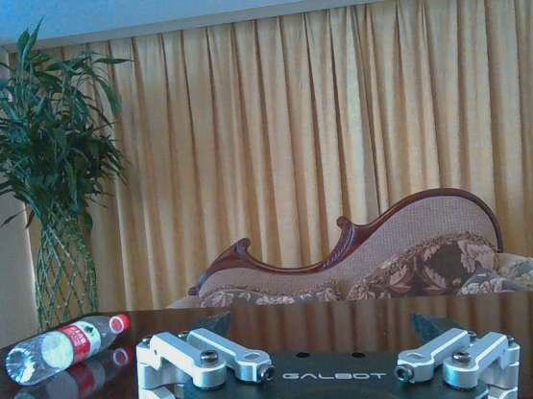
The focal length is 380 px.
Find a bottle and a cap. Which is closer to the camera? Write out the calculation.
Bottle: pixel (43, 355), depth ≈ 54.5 cm
Cap: pixel (118, 321), depth ≈ 69.5 cm
Depths: 54.5 < 69.5
Closer to the camera: bottle
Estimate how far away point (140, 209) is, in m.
2.72
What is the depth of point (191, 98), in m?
2.63
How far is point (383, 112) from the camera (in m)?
2.50
